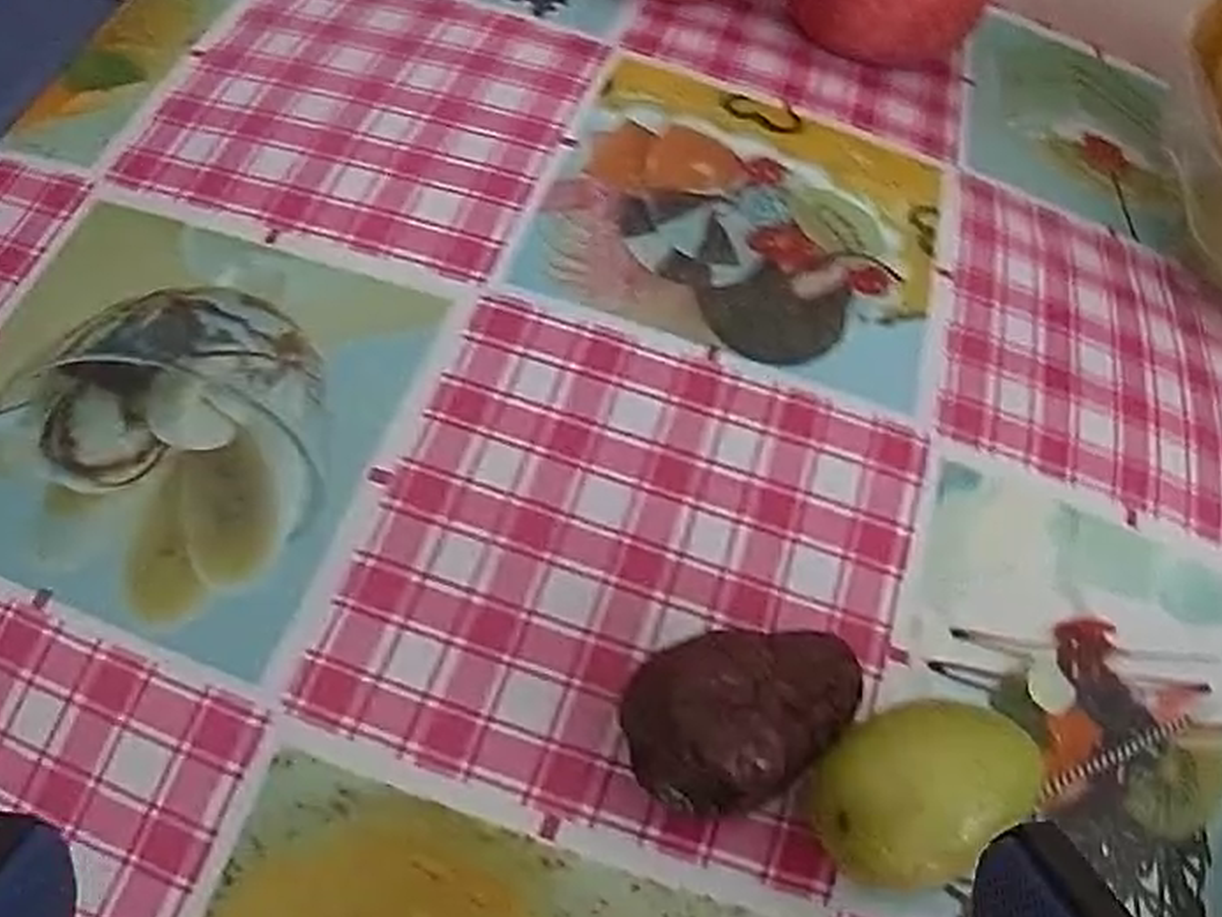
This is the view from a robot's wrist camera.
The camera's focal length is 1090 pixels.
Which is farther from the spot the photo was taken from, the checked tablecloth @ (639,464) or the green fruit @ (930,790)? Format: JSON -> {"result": "checked tablecloth"}
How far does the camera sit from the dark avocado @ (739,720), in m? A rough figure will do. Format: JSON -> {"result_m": 0.19}
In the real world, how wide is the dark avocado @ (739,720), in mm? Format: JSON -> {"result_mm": 35}
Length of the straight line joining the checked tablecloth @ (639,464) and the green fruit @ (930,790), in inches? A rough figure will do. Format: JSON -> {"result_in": 4}
